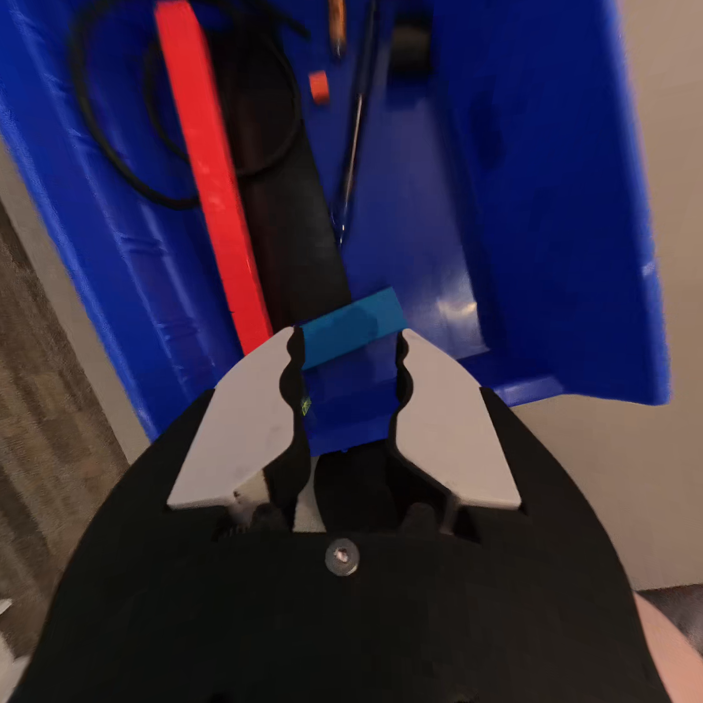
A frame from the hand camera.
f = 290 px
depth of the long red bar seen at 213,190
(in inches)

6.8 in

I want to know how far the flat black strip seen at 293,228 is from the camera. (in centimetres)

20.5 cm

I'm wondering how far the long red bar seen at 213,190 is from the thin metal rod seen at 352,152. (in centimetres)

8.8 cm

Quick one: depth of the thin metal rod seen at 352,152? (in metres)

0.185 m

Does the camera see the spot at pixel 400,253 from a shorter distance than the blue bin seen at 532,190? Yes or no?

No

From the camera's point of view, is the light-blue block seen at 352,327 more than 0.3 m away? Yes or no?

No

